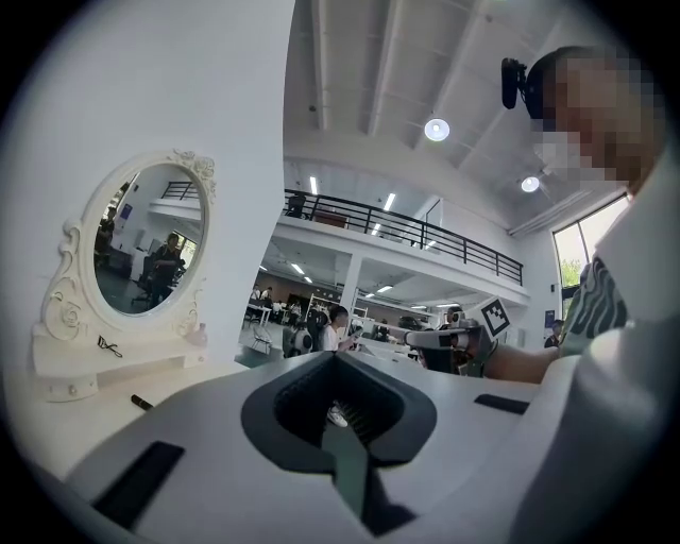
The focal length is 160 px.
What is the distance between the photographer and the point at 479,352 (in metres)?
0.197

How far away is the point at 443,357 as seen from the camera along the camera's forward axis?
233 millimetres

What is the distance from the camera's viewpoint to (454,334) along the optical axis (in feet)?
0.729

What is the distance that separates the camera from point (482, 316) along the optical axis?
221 millimetres

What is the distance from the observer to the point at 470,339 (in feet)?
0.713

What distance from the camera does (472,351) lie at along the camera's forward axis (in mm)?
209

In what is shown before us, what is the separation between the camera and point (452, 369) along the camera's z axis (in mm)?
229

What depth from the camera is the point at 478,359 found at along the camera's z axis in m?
0.196
